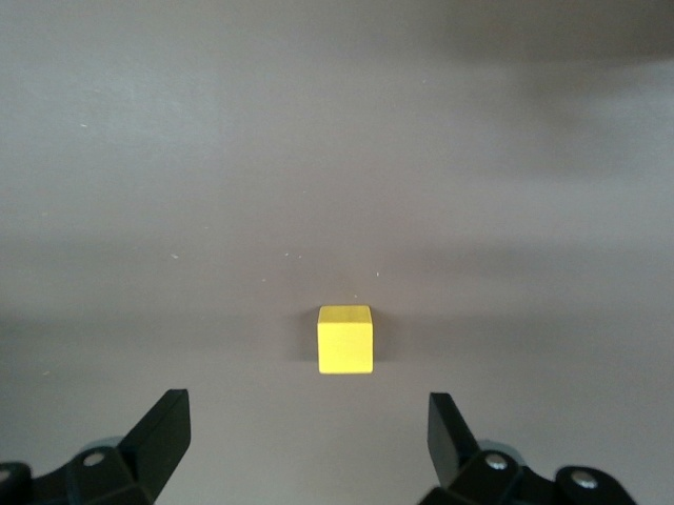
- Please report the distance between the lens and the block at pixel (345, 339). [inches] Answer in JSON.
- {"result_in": 14.3}
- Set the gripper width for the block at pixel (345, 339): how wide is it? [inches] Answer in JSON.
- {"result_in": 2.0}
